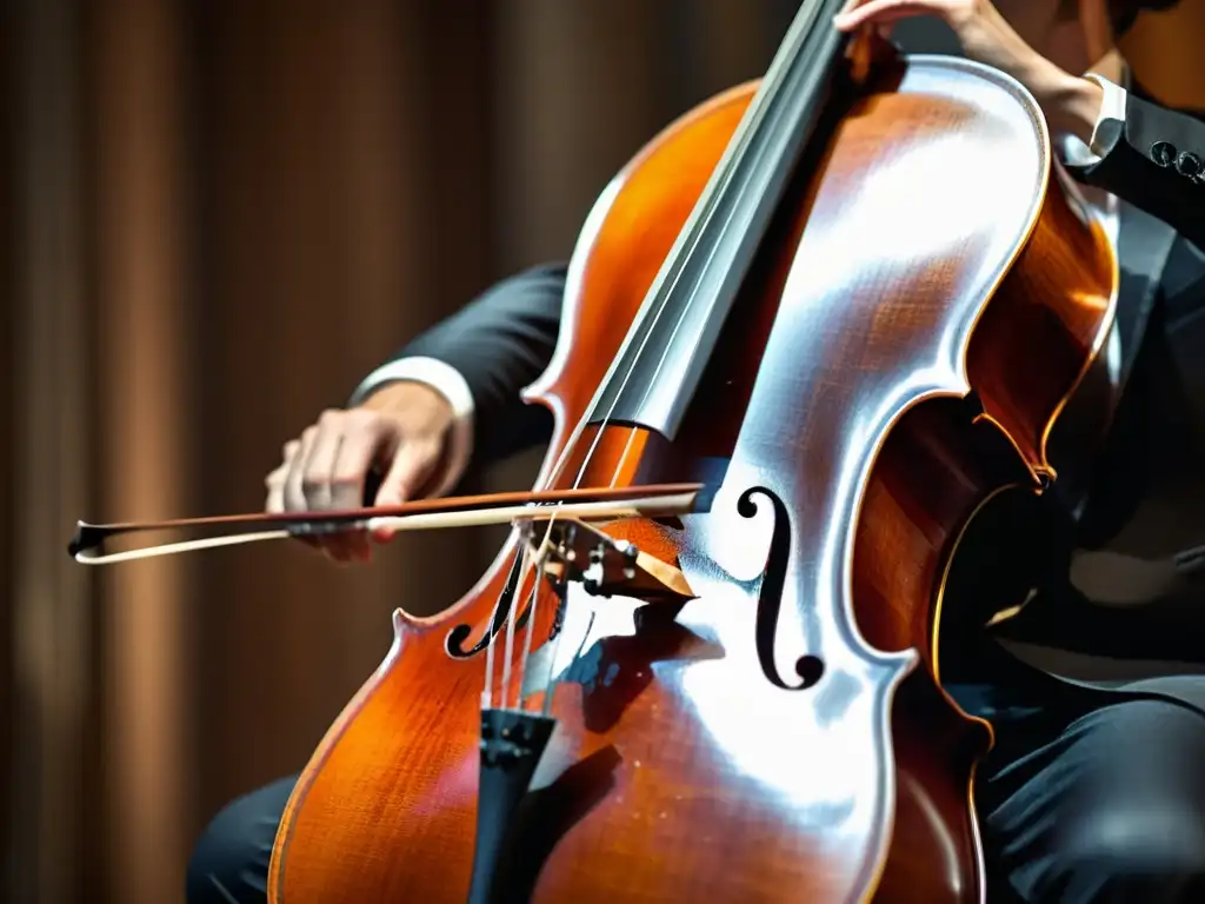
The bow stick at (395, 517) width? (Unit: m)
roughly 0.013 meters
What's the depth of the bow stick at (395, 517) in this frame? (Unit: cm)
roughly 116.7 centimeters
